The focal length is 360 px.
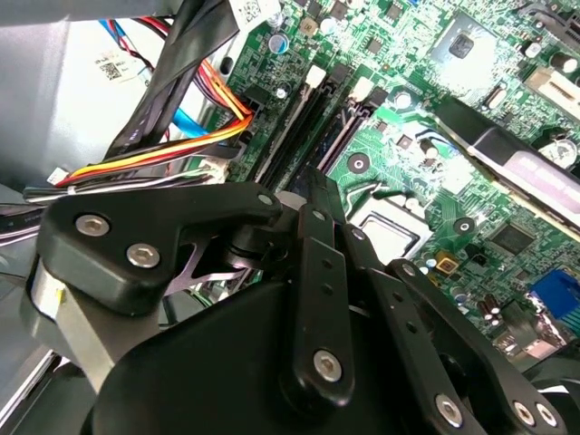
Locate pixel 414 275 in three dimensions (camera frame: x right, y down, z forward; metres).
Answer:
(0.042, 0.020, 0.121)

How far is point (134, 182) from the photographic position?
15.5cm

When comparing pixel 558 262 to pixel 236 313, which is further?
pixel 558 262

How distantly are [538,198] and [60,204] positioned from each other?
14.2 centimetres

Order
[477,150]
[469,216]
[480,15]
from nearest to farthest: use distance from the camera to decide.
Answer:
1. [477,150]
2. [480,15]
3. [469,216]

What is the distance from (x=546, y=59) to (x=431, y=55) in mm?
51

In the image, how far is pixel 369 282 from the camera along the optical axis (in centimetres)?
9.9

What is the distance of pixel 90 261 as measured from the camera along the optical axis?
0.07 meters

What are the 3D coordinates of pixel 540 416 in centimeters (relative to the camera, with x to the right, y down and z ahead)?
(5.7, 4.5, 8.0)

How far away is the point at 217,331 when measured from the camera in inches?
2.68

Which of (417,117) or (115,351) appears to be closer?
(115,351)

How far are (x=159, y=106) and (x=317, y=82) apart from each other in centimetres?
6.7

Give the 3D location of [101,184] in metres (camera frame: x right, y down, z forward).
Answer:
(-0.080, -0.013, 0.152)

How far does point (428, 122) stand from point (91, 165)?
15.9 cm

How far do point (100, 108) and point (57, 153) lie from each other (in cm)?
4.6

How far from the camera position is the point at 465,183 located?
0.20 meters

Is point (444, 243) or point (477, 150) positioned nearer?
point (477, 150)

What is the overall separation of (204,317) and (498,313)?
234mm

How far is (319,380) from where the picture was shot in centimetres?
6.0

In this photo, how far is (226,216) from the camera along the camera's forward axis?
0.10m

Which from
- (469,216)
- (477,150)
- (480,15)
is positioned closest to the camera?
(477,150)

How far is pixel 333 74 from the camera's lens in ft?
0.51

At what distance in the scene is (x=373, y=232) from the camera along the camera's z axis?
21.1cm
